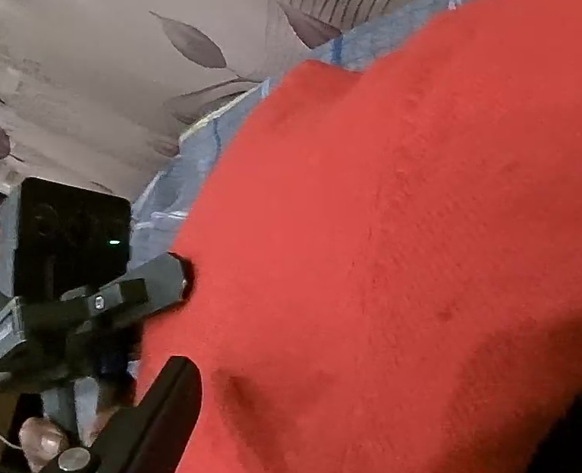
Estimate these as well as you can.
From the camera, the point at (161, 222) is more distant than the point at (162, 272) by fifteen inches.
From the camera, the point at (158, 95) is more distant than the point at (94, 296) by fifteen inches.
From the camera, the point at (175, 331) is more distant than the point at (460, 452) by three inches.
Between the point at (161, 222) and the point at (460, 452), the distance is twenty inches.
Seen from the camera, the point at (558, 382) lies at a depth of three inches.
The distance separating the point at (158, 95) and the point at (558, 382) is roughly twenty-two inches.
